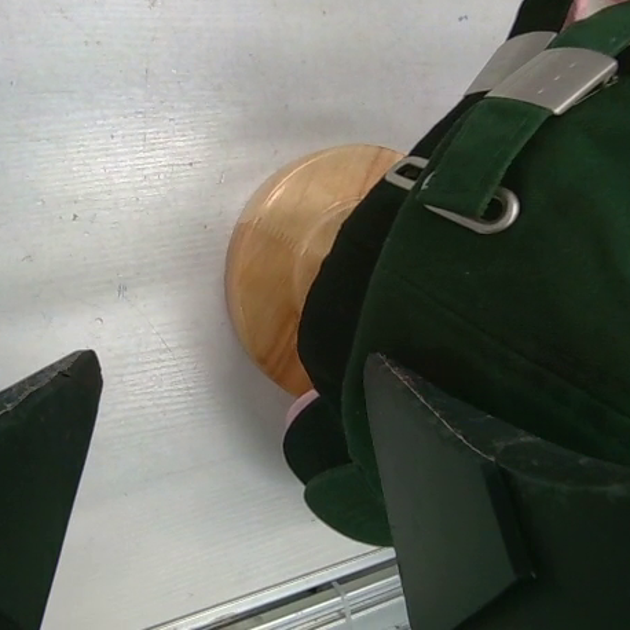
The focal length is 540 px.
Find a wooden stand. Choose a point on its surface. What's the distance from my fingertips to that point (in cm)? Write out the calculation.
Where the fingertips would meet: pixel (230, 366), depth ≈ 14.9 cm
Wooden stand: pixel (289, 224), depth ≈ 29.2 cm
Forward = object depth - fingertip depth = 29.2 - 14.9 = 14.3 cm
Right of the fingertips ≈ 2.7 cm
Down from the fingertips ≈ -6.0 cm
Total distance = sqrt(forward^2 + right^2 + down^2) = sqrt(14.3^2 + 2.7^2 + (-6.0)^2) = 15.7 cm
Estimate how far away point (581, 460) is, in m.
0.08
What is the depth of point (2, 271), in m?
0.27
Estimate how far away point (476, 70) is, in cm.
34.4
